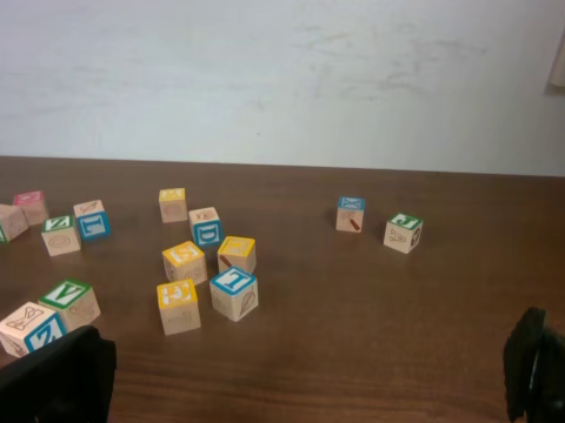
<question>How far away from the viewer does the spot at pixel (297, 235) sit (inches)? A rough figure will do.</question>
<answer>18 in</answer>
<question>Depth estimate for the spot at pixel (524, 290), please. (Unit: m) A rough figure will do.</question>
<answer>0.37 m</answer>
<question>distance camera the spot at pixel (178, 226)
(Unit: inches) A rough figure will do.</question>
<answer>18 in</answer>
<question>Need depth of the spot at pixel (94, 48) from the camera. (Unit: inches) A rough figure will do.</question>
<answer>22 in</answer>
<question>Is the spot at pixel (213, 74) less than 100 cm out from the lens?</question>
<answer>yes</answer>
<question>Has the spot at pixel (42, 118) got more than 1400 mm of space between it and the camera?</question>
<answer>no</answer>
